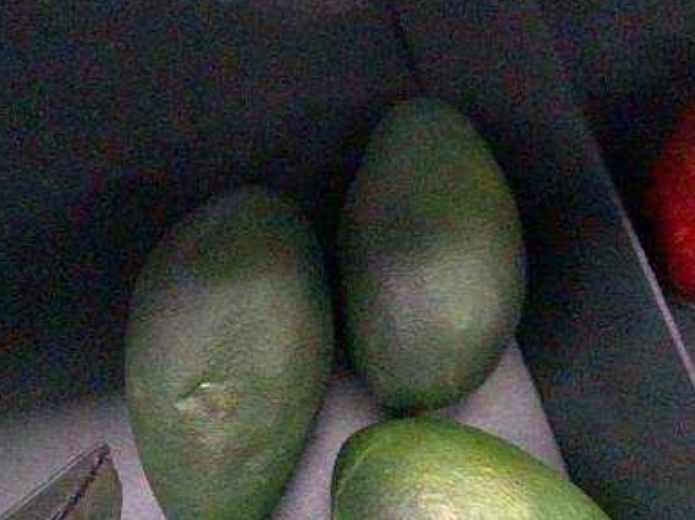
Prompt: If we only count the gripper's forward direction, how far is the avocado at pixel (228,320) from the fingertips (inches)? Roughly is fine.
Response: About 3 inches along the axis.

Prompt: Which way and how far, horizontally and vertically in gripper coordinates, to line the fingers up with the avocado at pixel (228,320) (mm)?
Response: Shift 36 millimetres to the left and 26 millimetres down.

